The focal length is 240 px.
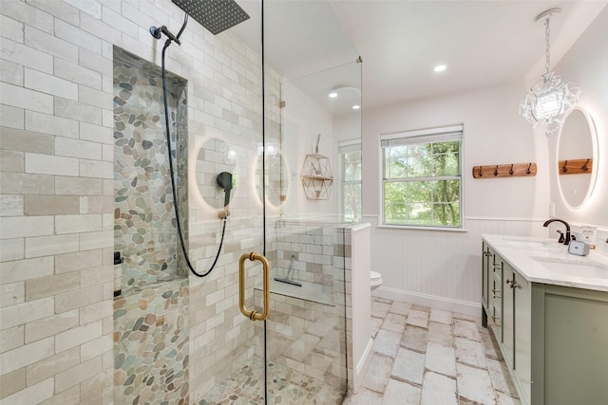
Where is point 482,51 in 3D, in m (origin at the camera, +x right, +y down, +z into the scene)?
(1.53, -1.30, 2.07)

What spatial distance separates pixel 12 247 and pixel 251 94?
1545 mm

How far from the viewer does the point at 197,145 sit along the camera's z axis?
5.00ft

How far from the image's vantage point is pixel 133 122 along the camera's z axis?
128 centimetres

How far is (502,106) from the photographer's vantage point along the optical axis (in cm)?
261

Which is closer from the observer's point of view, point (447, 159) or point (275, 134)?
point (275, 134)

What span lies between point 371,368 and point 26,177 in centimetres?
228

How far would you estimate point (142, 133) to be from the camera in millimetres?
1318

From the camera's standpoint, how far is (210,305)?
1.59 meters

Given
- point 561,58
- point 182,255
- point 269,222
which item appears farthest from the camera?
point 561,58

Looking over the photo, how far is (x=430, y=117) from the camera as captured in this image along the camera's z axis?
2.94 meters

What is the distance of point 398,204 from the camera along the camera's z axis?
10.6 feet

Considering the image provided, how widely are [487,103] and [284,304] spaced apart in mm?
3001

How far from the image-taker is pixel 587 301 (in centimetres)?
113

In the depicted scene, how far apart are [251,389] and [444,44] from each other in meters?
2.97

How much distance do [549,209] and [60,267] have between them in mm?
3730

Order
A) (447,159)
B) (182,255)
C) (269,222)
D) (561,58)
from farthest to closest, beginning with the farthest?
(447,159) → (561,58) → (269,222) → (182,255)

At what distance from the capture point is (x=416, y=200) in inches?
123

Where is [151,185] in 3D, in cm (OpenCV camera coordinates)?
(-86, -10, 136)

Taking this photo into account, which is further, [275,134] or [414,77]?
[414,77]

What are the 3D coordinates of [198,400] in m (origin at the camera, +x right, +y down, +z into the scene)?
(-0.65, 1.21, 1.47)

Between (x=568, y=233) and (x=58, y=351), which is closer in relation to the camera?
(x=58, y=351)

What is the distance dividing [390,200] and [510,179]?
1264mm
